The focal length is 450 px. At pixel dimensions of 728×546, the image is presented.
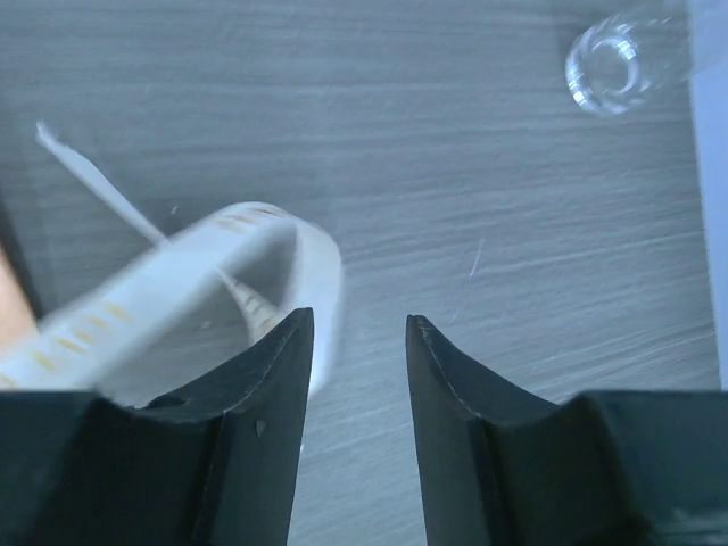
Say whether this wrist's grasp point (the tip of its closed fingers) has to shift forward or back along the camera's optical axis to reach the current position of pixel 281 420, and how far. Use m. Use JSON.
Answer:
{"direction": "back", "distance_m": 0.052}

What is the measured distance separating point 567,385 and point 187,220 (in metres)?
0.287

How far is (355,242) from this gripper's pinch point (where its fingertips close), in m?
0.132

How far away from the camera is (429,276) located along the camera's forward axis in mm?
294

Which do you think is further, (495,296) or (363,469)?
(495,296)

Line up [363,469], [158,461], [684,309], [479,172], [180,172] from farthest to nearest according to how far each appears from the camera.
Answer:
1. [684,309]
2. [479,172]
3. [363,469]
4. [180,172]
5. [158,461]

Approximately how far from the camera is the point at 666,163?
0.377 m

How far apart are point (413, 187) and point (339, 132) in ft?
0.193

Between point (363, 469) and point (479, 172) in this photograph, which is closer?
point (363, 469)

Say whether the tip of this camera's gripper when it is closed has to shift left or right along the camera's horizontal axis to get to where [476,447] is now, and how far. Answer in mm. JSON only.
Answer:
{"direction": "right", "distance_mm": 17}

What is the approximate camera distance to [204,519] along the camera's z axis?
61 mm

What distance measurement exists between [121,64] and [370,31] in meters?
0.150

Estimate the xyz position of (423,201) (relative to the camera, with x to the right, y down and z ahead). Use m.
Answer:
(0.038, -0.046, 0.294)

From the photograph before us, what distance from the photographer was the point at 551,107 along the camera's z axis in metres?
0.336

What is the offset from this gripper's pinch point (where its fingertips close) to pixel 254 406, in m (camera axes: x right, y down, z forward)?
(-0.016, 0.005, -0.074)

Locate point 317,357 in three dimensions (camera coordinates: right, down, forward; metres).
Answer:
(-0.029, 0.051, 0.266)

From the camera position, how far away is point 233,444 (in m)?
0.063

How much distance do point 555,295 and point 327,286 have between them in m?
0.176

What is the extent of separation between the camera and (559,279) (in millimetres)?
332

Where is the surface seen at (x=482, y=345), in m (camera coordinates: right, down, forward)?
(0.081, 0.050, 0.307)

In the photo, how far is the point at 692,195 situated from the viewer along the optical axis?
387mm

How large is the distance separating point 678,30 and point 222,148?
1.337 ft

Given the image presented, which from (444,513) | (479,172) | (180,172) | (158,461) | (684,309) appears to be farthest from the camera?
(684,309)

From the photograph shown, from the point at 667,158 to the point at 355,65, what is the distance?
0.284 m

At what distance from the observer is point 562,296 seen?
1.090ft

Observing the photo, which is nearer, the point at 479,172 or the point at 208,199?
the point at 208,199

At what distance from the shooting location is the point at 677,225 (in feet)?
1.241
